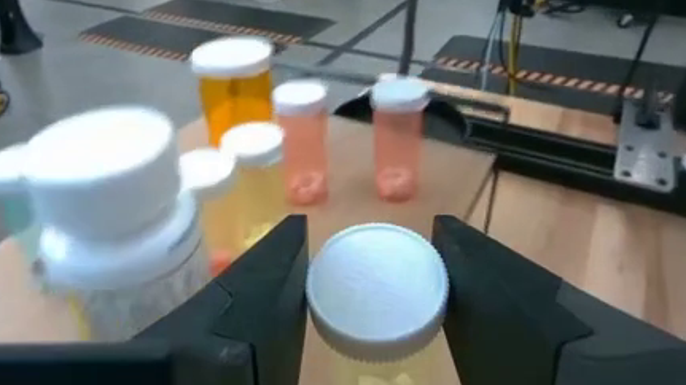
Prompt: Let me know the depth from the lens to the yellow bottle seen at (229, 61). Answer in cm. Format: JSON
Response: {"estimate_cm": 28}

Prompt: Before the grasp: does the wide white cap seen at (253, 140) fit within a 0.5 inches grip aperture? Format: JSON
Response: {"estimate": false}

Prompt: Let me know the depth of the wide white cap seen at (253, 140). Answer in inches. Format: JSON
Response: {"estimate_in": 8}

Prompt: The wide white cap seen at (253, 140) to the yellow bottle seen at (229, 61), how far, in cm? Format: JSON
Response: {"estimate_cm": 8}

